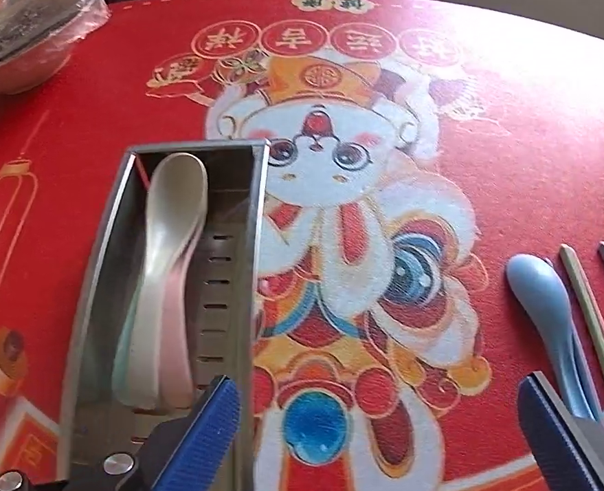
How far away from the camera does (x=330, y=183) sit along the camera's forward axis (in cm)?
29.2

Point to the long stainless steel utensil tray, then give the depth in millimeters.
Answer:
[95,282], 207 millimeters

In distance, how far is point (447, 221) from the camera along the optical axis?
0.895ft

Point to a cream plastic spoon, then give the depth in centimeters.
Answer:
(177, 213), 24.3 centimeters

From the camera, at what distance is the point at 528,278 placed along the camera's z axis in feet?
0.756

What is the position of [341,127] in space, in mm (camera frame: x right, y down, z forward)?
(29, -93, 325)

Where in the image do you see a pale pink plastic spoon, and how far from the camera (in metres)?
(177,337), 0.209 metres

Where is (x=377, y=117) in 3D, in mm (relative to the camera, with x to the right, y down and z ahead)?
(59, -105, 332)

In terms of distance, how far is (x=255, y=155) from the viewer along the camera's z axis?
0.254 metres

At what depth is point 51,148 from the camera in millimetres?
326

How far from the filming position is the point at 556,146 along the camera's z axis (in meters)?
0.319

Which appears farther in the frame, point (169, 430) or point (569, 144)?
point (569, 144)

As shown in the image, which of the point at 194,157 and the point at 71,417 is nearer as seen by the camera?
the point at 71,417

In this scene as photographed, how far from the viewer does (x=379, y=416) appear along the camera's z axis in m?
0.205

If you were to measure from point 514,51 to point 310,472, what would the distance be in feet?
1.553

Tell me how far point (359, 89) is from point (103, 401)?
0.311 metres

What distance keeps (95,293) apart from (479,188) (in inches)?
10.34

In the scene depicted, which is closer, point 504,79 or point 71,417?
point 71,417

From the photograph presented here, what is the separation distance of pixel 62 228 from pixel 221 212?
0.124 m

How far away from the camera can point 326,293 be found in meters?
0.245
